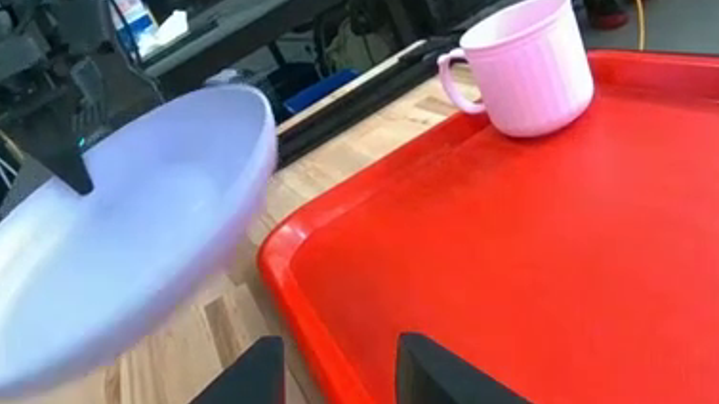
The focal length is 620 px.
> Which way should the pink cup slide to get farther from the centre of the photo, left or right?
right
> Judged from the camera's view, is the sentence 'the pink cup is not on the gripper's left' false or true?
true
